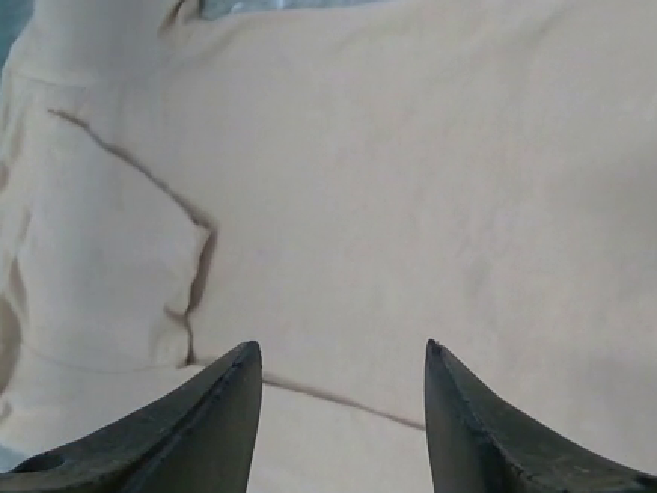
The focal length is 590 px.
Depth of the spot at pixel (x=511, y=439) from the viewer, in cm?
Estimated at 8.3 cm.
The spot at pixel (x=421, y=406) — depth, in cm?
About 29.2 cm from the camera.
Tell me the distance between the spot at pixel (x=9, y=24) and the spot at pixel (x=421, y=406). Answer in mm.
Around 448 mm, point to point.
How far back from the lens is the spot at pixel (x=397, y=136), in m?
Its depth is about 0.300 m.
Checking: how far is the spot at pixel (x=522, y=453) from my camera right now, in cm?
It's 7.7 cm away.
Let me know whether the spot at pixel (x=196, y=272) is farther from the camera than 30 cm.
Yes.
